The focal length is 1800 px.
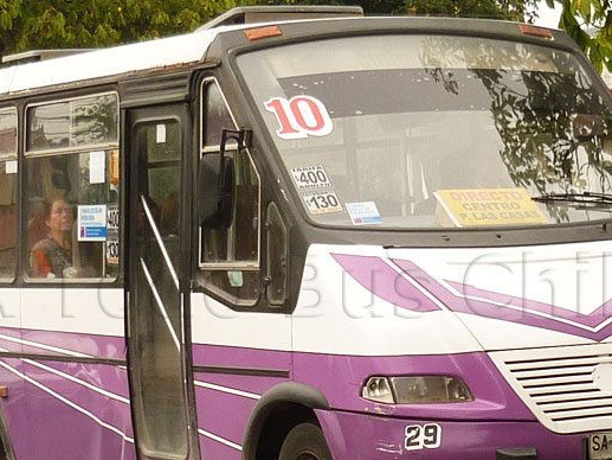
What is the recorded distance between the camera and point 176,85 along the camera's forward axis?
30.0ft

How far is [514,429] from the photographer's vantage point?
7515 millimetres

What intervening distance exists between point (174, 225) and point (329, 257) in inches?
57.8

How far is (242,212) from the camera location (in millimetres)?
8545

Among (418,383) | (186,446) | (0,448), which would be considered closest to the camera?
(418,383)

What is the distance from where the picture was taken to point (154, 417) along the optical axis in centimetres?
935

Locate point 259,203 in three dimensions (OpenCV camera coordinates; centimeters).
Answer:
(-22, -12, 840)

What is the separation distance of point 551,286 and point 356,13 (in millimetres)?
2403

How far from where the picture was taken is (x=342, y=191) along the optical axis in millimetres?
8219

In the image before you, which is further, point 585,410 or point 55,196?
point 55,196

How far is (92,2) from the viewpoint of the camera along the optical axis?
2682cm

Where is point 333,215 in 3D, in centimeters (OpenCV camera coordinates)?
(12, -7, 813)

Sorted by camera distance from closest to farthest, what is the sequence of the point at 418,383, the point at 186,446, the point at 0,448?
the point at 418,383
the point at 186,446
the point at 0,448

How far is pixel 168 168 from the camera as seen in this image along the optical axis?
30.4 ft

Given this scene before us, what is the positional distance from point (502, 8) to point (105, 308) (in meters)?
34.3

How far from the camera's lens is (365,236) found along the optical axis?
798 centimetres

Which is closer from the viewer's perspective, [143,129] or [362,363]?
[362,363]

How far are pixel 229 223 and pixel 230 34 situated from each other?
3.10ft

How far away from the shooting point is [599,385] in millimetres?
7664

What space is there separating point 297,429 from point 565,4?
392 cm

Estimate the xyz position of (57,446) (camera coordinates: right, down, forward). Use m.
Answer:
(-1.42, 1.24, 10.28)

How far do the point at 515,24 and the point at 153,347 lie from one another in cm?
251

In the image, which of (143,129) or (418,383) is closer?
(418,383)
